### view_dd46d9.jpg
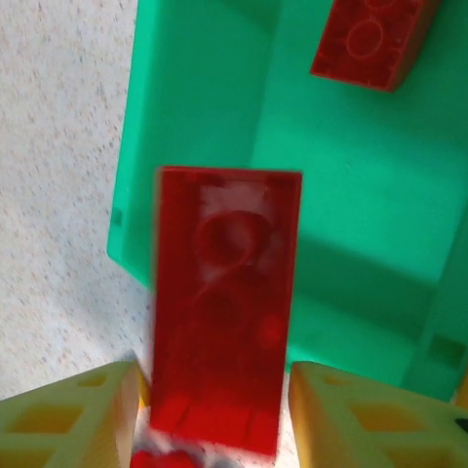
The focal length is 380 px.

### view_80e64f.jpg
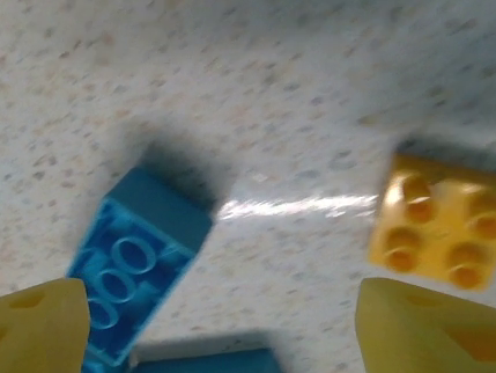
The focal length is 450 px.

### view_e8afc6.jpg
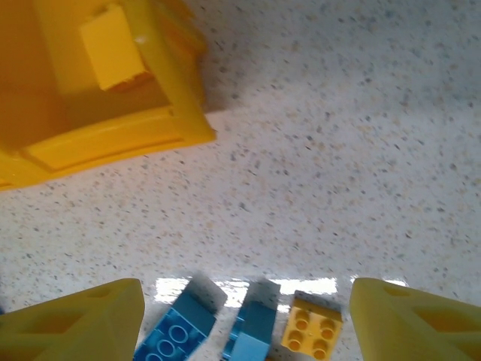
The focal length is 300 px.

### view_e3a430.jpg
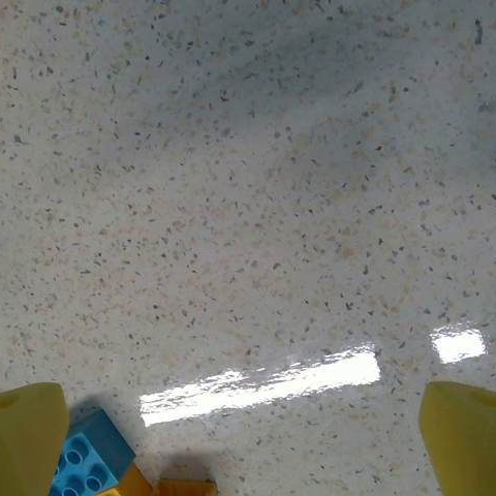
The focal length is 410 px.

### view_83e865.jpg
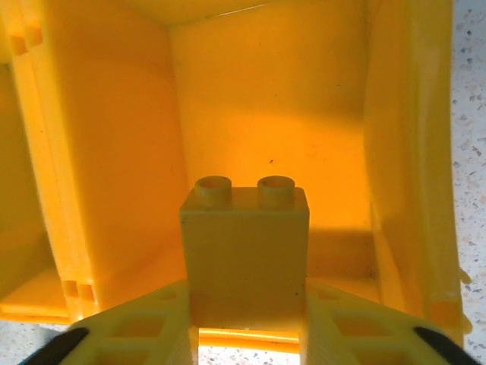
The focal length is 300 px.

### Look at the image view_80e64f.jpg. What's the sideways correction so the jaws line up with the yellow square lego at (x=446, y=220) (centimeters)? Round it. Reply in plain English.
Should be 6 cm right.

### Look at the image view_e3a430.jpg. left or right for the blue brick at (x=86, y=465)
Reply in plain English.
Left, I think.

